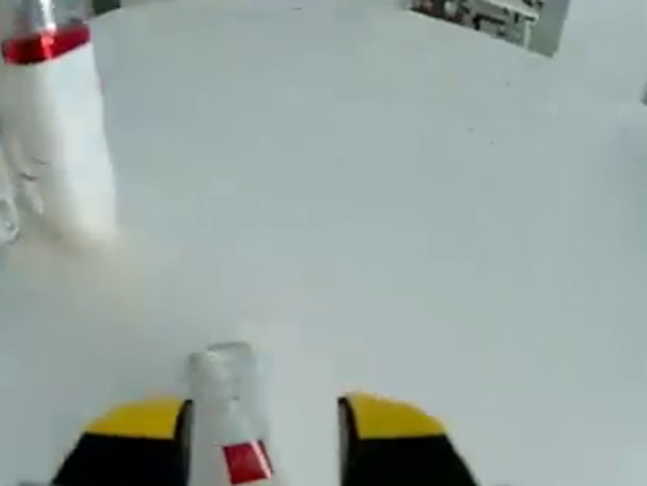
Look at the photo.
At what distance from the camera does the spot at pixel (324, 97) appear? Tell me briefly.
=> Maybe 40.8 cm.
Quick one: depth of the spot at pixel (512, 134)? Tell me briefly.
=> 42.4 cm.
Check whether the distance from the camera to the spot at pixel (463, 20) is below 640 cm. (Y/N)
=> Y
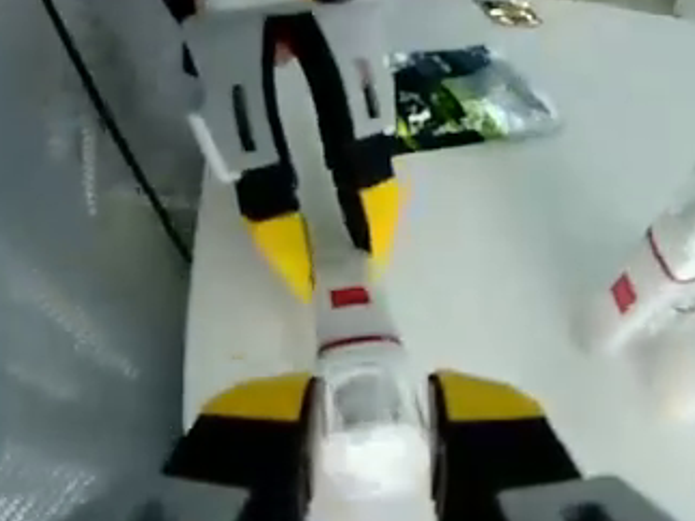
At what distance from the camera does the spot at pixel (478, 328) appear? Tell me briefly.
=> Maybe 22.0 cm.
Quick one: depth of the spot at pixel (498, 321)? Tell me briefly.
=> 22.2 cm.
Check whether the distance from the camera to the spot at pixel (620, 35) is below 60 cm. (Y/N)
=> Y
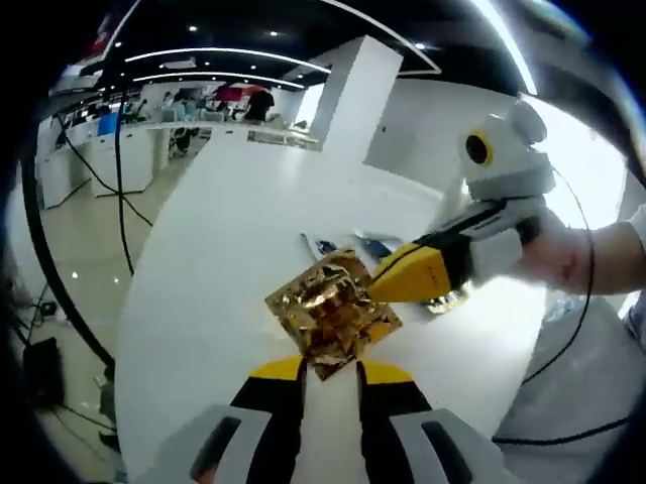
At what distance from the camera does the spot at pixel (255, 433) appear? Tell me briefly.
=> Maybe 4.6 cm.
Quick one: depth of the spot at pixel (284, 209)? Tell me briefly.
=> 30.0 cm.
Check whether the distance from the camera to the spot at pixel (497, 265) is below 20 cm. (Y/N)
=> Y
